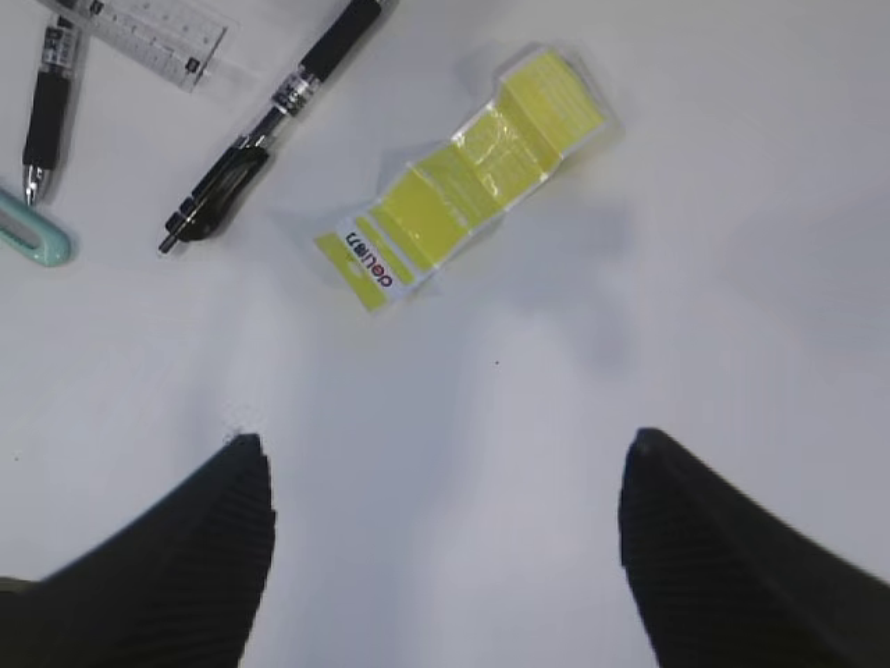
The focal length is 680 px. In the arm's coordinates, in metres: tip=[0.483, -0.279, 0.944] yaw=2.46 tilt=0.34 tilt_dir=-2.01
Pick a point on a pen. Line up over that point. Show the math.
Pen: at (199, 216)
Spot straight below the gripper: (467, 332)
Gap right in the image ≈ -0.107 m
Gap up in the image ≈ 0.048 m
Image right, in the arm's axes = (cos(yaw), sin(yaw)) = (cos(2.46), sin(2.46)) = (-0.777, 0.630)
Image up, in the arm's axes = (-sin(yaw), cos(yaw)) = (-0.630, -0.777)
Move = gap right × image right + gap up × image up = -0.107 × (-0.777, 0.630) + 0.048 × (-0.630, -0.777) = (0.053, -0.105) m
Goal = tip + move = (0.483, -0.279) + (0.053, -0.105) = (0.536, -0.384) m
Distance to move = √(0.053² + (-0.105)²) = 0.118 m
Lined up before moving (within 0.02 m)? 0.118 ≥ 0.02, so no
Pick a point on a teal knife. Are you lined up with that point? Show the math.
Teal knife: at (25, 230)
Spot straight below the gripper: (467, 332)
Gap right in the image ≈ -0.181 m
Gap up in the image ≈ 0.042 m
Image right, in the arm's axes = (cos(yaw), sin(yaw)) = (cos(2.46), sin(2.46)) = (-0.777, 0.630)
Image up, in the arm's axes = (-sin(yaw), cos(yaw)) = (-0.630, -0.777)
Move = gap right × image right + gap up × image up = -0.181 × (-0.777, 0.630) + 0.042 × (-0.630, -0.777) = (0.114, -0.147) m
Goal = tip + move = (0.483, -0.279) + (0.114, -0.147) = (0.597, -0.426) m
Distance to move = √(0.114² + (-0.147)²) = 0.186 m
Lined up (within 0.02 m)? 0.186 ≥ 0.02, so no
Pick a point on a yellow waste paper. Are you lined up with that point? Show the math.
Yellow waste paper: at (545, 112)
Spot straight below the gripper: (467, 332)
Gap right in the image ≈ 0.029 m
Gap up in the image ≈ 0.084 m
Image right, in the arm's axes = (cos(yaw), sin(yaw)) = (cos(2.46), sin(2.46)) = (-0.777, 0.630)
Image up, in the arm's axes = (-sin(yaw), cos(yaw)) = (-0.630, -0.777)
Move = gap right × image right + gap up × image up = 0.029 × (-0.777, 0.630) + 0.084 × (-0.630, -0.777) = (-0.075, -0.047) m
Goal = tip + move = (0.483, -0.279) + (-0.075, -0.047) = (0.408, -0.326) m
Distance to move = √((-0.075)² + (-0.047)²) = 0.089 m
Lined up (within 0.02 m)? 0.089 ≥ 0.02, so no
